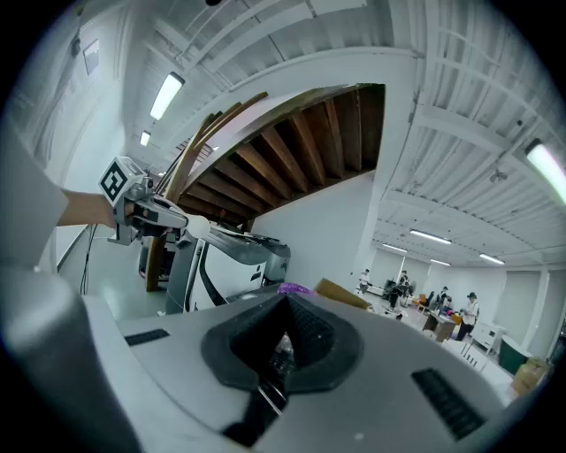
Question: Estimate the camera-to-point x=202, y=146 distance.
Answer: 4.2 feet

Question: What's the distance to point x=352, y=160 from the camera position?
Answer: 5.0 feet

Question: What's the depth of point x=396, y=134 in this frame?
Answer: 2.8 feet

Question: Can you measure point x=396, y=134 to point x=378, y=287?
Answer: 22.1 feet

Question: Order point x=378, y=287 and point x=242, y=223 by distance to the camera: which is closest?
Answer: Point x=242, y=223

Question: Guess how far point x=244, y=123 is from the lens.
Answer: 3.9 feet

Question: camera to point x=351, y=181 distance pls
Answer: 5.8 feet

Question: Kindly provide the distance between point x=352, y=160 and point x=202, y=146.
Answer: 6.1 feet

